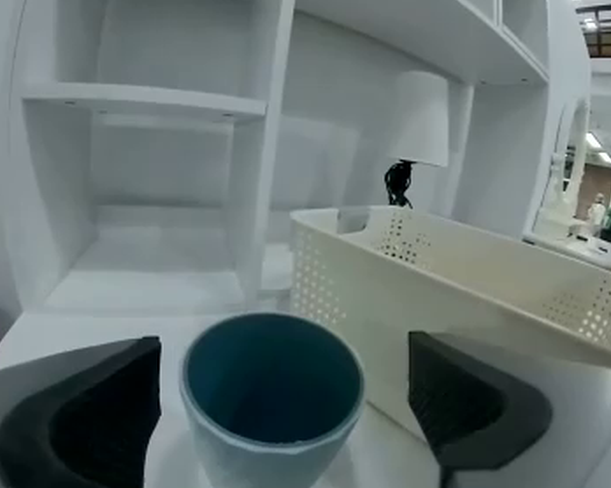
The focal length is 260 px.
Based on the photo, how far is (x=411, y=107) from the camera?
43.3 centimetres

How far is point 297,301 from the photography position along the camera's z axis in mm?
279

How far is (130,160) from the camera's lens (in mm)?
407

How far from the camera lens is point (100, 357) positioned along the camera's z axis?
6.8 cm

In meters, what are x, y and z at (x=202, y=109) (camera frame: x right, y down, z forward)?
(-0.112, -0.145, 0.253)

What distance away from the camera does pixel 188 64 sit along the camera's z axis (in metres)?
0.379

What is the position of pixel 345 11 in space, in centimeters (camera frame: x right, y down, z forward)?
(8.5, -45.0, 40.2)

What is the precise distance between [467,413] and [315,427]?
11.3 centimetres

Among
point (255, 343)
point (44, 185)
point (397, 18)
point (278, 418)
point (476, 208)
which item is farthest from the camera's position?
point (476, 208)

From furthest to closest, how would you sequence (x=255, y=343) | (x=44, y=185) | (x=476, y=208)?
(x=476, y=208), (x=44, y=185), (x=255, y=343)

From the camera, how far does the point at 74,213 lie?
1.048ft

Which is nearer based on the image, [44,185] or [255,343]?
[255,343]

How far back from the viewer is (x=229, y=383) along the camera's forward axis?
148mm

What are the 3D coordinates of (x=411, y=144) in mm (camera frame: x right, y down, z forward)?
(196, -177, 446)

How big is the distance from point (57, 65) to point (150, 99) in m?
0.159

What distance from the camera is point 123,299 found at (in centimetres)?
29.5

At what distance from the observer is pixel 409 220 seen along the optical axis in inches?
16.33

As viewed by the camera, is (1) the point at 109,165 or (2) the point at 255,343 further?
(1) the point at 109,165

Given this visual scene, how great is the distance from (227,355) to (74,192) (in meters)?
0.375

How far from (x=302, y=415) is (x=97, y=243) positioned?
44.5 cm

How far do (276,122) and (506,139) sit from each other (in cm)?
70.9

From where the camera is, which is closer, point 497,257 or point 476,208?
point 497,257

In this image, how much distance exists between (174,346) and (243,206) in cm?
20.0
